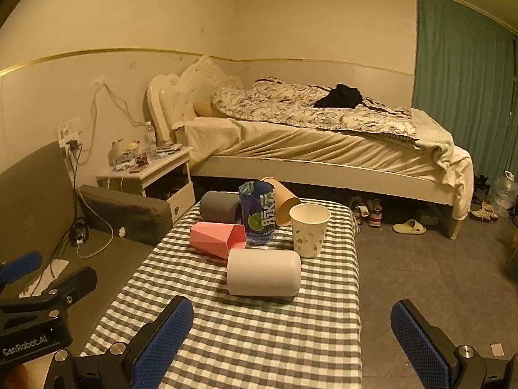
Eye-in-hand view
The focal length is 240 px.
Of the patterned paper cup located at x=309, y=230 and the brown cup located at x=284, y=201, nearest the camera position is the patterned paper cup.
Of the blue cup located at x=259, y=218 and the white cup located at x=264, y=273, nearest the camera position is the white cup.
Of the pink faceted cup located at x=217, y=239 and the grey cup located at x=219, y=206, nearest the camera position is the pink faceted cup.
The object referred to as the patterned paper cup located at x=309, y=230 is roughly 10.0 centimetres long.
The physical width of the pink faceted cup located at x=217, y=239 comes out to 6.1 centimetres.
